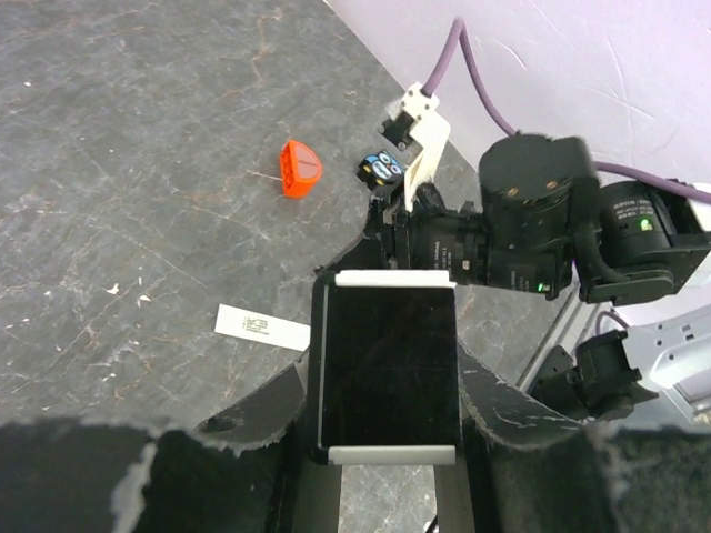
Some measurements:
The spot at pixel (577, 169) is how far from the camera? 27.4 centimeters.
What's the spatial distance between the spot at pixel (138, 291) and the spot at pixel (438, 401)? 41.7 centimeters.
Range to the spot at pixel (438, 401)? 7.2 centimeters.
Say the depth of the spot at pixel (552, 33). 70.0 centimeters.
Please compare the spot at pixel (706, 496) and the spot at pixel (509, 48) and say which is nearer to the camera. The spot at pixel (706, 496).
